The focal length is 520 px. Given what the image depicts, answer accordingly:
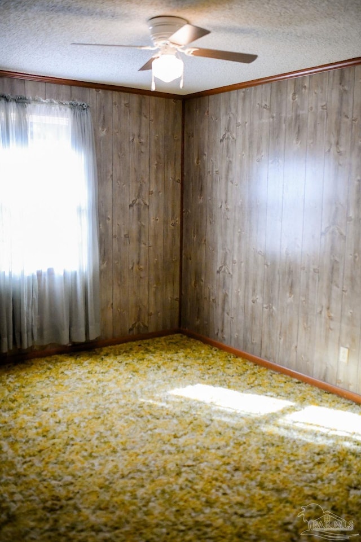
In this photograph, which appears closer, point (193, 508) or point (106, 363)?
point (193, 508)

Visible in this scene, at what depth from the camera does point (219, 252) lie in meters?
5.11

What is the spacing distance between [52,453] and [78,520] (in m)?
0.67

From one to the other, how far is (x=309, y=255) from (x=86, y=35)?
2.33 metres

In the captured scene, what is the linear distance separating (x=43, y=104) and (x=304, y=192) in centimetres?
236

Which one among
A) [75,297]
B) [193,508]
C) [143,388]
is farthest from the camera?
[75,297]

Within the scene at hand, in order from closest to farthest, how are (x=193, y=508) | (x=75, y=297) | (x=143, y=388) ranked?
1. (x=193, y=508)
2. (x=143, y=388)
3. (x=75, y=297)

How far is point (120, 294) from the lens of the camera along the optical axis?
17.2 feet

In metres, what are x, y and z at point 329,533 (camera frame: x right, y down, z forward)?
(0.71, 1.25, 2.46)

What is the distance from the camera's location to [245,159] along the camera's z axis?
4.73 meters

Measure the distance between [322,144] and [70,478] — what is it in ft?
9.73

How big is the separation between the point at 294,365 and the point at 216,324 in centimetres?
104

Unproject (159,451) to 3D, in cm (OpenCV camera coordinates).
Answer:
(-13, 110, 315)

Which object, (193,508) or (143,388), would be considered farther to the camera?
(143,388)

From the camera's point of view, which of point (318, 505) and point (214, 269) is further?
point (214, 269)

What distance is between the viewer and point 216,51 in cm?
285

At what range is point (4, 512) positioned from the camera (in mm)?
2557

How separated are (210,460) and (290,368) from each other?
5.32 feet

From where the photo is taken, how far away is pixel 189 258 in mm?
5516

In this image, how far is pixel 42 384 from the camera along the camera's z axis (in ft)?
13.7

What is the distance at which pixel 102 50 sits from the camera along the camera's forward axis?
356 cm

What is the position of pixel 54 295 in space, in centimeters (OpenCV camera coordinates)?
(-115, 22, 474)

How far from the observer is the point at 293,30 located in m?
3.02
